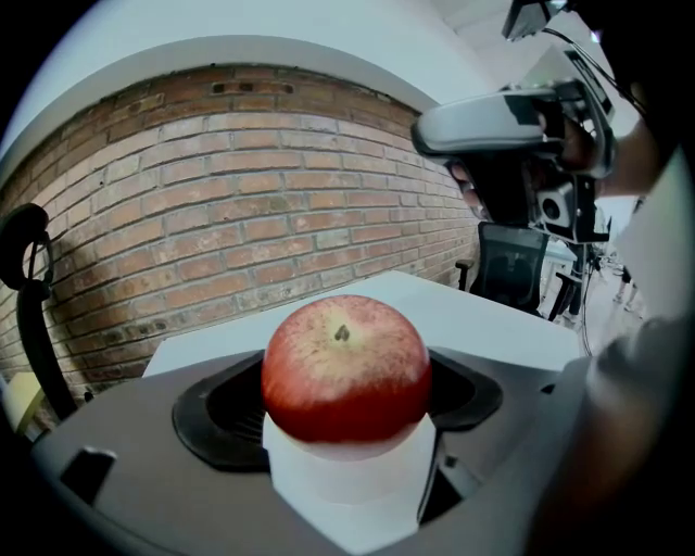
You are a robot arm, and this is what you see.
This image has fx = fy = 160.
Okay, pixel column 340, row 232 versus pixel column 380, row 267: which one's closer to the camera?
Pixel column 340, row 232.

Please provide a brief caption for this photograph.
A gripper-mounted camera views a red apple close up, with a white table and a brick wall behind it.

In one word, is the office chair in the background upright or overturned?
Upright

Work out how far the apple at pixel column 345, row 368 is from the camera's viewpoint. Round it.
About 7cm.

Measure how far pixel column 302, row 387 and pixel column 419, row 255 are from each other. Round it.
About 75cm.

In this picture, how far from the camera is pixel column 330, row 333? Round it.
About 8cm.

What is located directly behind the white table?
A brick wall

